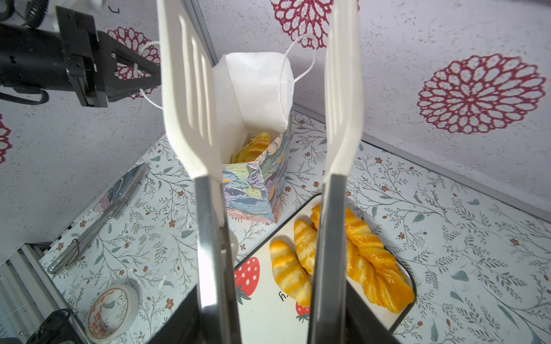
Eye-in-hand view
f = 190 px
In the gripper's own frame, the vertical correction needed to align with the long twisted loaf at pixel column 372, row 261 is 23.7 centimeters down.
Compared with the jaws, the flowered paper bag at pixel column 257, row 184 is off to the left.
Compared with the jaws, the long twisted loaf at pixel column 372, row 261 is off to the right.
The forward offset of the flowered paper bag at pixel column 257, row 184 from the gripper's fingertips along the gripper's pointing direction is 18.8 centimeters.
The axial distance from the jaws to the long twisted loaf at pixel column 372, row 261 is 20.4 centimeters.
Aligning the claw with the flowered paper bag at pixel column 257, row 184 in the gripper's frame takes 2.6 centimeters left and 6.2 centimeters down.
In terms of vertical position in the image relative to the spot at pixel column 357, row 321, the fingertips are further up.
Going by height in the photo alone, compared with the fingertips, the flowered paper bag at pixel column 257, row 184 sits higher.
